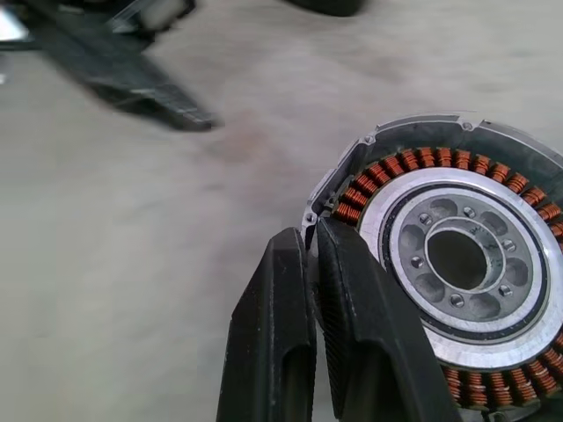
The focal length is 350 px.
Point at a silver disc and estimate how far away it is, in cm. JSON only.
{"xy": [457, 265], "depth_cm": 9.8}
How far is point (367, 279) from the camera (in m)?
0.067
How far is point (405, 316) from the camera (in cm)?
6.1
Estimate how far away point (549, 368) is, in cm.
8.4
